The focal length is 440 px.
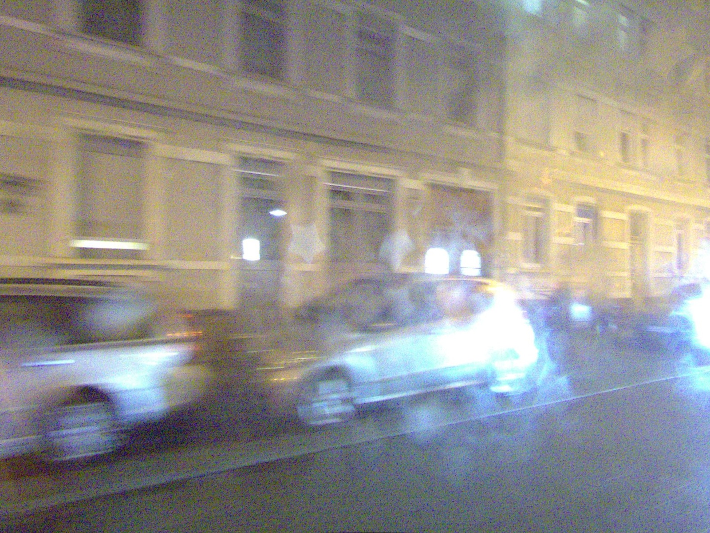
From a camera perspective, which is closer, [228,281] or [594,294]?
[228,281]

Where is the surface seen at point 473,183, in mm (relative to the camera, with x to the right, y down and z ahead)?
(3164, -2125, 11556)

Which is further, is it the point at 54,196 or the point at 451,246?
the point at 451,246

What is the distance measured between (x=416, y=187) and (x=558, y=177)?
5345 mm

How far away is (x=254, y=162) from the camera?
903 centimetres

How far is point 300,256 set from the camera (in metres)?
9.20

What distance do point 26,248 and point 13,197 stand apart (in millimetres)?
780

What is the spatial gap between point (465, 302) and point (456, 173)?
6.00 metres

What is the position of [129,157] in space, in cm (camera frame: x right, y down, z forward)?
(-399, -185, 793)

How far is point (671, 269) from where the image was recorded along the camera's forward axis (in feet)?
53.1

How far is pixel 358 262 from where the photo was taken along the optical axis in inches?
399

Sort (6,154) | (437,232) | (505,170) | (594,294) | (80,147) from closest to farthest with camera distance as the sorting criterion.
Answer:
(6,154) < (80,147) < (594,294) < (437,232) < (505,170)

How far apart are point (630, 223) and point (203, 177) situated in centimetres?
1520

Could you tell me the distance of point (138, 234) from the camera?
26.1ft

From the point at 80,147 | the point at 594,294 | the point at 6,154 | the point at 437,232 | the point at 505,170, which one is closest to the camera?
the point at 6,154

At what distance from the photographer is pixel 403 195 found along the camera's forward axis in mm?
10430

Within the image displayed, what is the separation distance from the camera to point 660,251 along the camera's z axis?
1595 centimetres

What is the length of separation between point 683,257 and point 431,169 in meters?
12.9

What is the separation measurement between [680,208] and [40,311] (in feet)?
66.9

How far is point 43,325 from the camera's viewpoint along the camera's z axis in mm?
3596

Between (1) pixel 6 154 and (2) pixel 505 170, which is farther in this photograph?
(2) pixel 505 170

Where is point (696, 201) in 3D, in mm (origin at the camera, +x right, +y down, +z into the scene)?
(13844, -2521, 17190)

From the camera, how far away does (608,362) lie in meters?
7.63
